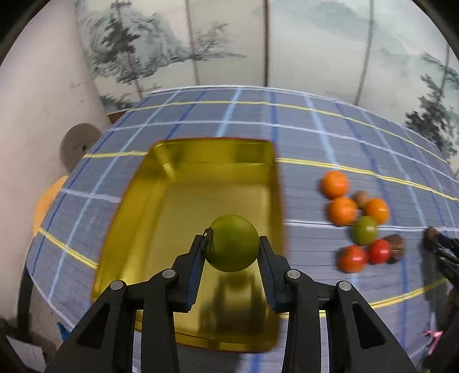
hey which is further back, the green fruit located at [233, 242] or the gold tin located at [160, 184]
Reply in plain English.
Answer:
Looking at the green fruit located at [233, 242] and the gold tin located at [160, 184], the one further back is the gold tin.
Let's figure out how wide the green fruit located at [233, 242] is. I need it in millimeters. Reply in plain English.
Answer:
The width of the green fruit located at [233, 242] is 35 millimeters.
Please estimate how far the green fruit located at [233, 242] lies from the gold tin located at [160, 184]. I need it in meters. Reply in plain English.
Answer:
The distance separating the green fruit located at [233, 242] and the gold tin located at [160, 184] is roughly 0.186 meters.
